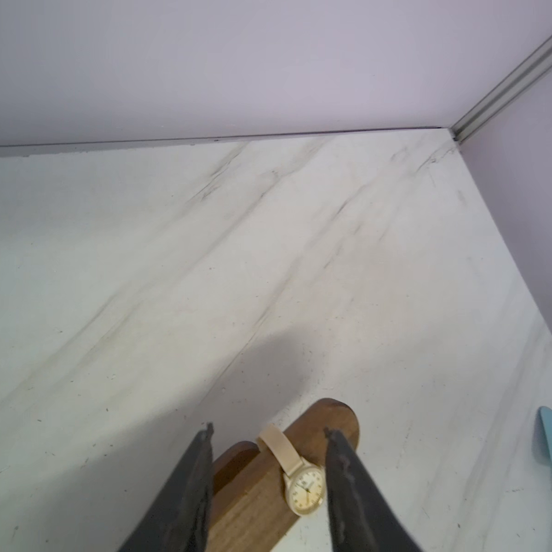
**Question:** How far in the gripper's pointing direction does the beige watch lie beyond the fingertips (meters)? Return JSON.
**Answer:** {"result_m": 0.075}

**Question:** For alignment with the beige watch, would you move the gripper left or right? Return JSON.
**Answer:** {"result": "right"}

